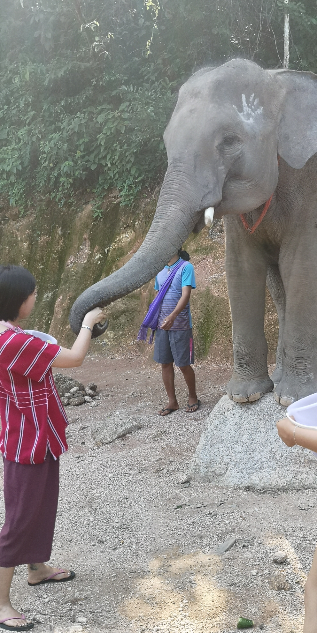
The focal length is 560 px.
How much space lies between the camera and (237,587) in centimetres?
273

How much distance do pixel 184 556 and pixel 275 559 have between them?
19.3 inches

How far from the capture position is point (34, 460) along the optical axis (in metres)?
2.59

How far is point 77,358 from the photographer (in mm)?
2545

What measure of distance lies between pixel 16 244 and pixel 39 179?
1502mm

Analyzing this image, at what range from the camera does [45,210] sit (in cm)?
1148

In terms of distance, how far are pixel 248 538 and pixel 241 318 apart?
1.52 metres

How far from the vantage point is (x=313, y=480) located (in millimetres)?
3646

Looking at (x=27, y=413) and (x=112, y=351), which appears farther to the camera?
(x=112, y=351)

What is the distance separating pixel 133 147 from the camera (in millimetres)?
9227

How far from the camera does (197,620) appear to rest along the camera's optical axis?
2.52 meters

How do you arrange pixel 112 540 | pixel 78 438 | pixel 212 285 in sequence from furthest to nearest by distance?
pixel 212 285, pixel 78 438, pixel 112 540

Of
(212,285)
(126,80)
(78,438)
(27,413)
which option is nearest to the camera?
(27,413)

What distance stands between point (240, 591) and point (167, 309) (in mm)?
3337

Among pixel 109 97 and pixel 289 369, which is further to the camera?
pixel 109 97

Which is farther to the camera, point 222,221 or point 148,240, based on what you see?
point 222,221

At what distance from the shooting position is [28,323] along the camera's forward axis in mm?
10789

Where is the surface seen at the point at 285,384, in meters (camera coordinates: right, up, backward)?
(0.87, -0.47, -3.87)

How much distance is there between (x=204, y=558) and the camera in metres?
3.02

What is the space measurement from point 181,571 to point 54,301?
827 centimetres

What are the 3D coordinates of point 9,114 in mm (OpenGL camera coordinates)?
(-2861, 3877, -10805)

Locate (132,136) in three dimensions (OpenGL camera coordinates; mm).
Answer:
(-414, 2900, -9086)

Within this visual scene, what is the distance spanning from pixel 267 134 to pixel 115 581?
2575 millimetres
